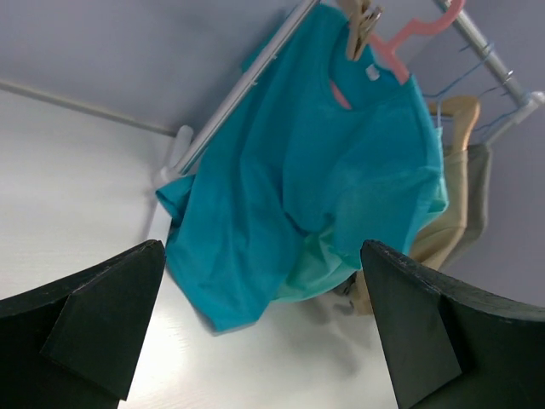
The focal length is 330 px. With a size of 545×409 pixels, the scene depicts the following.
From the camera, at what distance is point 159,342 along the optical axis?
0.42 m

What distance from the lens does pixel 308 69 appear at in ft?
1.88

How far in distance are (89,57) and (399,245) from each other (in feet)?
1.92

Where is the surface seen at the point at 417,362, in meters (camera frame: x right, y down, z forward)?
(0.041, 0.044, 0.095)

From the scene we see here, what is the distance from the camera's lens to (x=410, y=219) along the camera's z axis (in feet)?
1.43

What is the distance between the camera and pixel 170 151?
2.258 ft

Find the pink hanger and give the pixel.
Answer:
(415,27)

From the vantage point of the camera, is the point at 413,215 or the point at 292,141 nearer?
the point at 413,215

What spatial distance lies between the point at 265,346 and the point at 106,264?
0.47 meters

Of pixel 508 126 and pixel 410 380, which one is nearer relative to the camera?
pixel 410 380

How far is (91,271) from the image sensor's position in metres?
0.10

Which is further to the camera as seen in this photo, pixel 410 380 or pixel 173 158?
pixel 173 158

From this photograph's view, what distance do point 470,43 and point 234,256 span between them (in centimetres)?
49.7

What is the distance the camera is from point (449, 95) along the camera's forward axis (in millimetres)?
789

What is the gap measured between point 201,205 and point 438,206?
1.196 feet

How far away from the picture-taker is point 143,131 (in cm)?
67.2

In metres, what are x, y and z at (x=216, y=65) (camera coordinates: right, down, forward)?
(-0.118, -0.293, 0.674)

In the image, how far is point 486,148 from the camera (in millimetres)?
620
